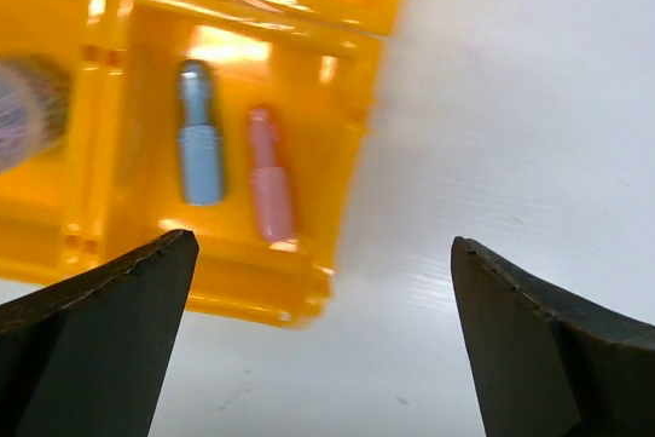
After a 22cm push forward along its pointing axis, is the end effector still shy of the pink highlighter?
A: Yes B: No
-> B
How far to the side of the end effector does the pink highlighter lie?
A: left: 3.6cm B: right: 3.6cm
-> A
